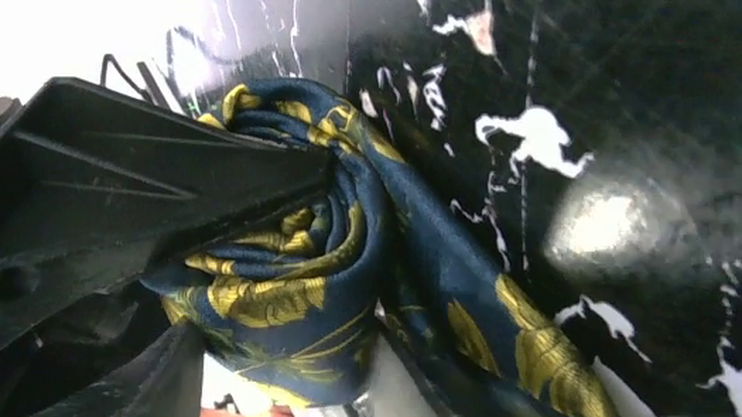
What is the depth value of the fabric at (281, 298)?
4.7 in.
